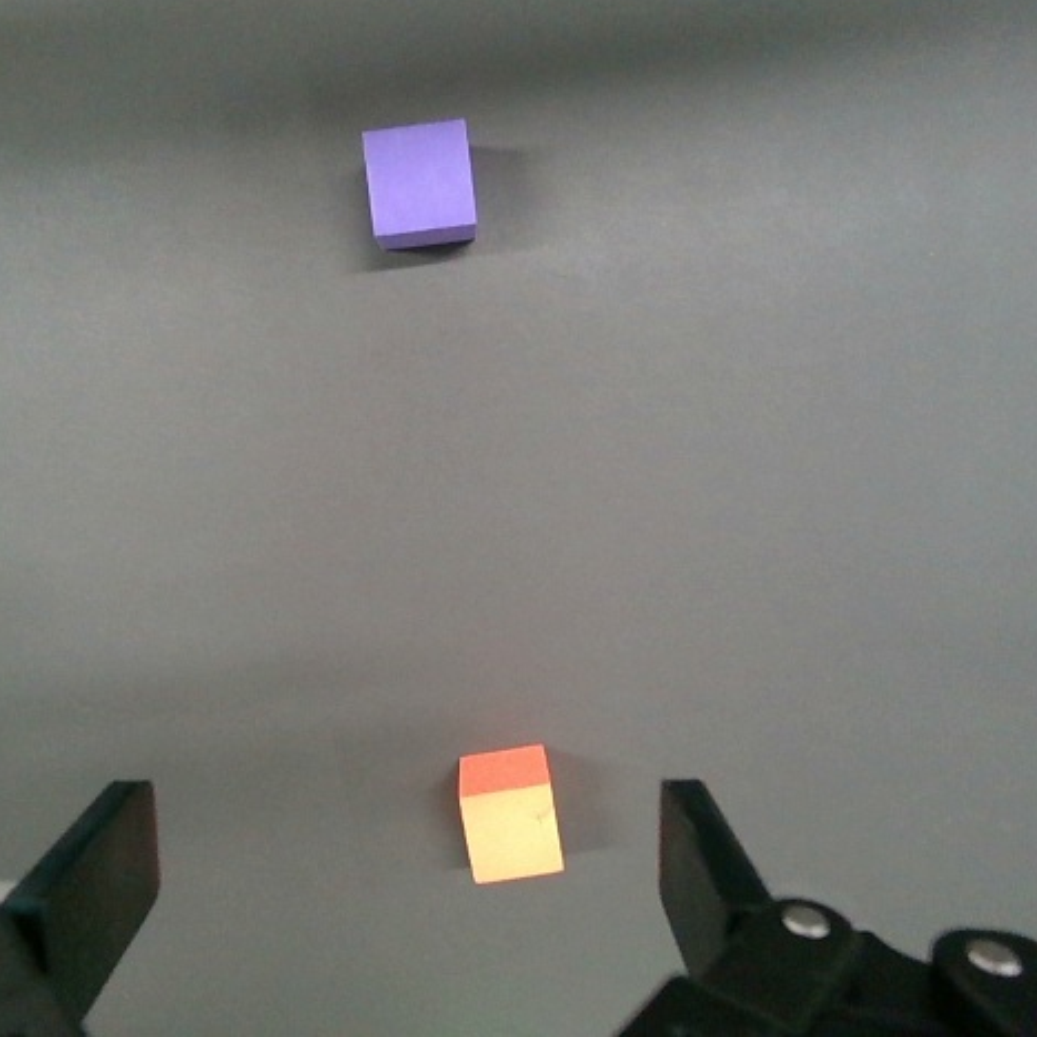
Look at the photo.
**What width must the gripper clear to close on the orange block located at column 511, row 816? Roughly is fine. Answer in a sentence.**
I'd estimate 0.07 metres.

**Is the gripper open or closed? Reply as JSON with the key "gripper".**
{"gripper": "open"}

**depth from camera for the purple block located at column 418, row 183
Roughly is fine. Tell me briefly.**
0.51 metres from the camera.

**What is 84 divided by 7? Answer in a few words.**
It is 12.

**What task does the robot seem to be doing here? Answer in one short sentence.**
It seems to be getting ready to pick up or move small blocks.

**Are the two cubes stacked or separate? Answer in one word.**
Separate

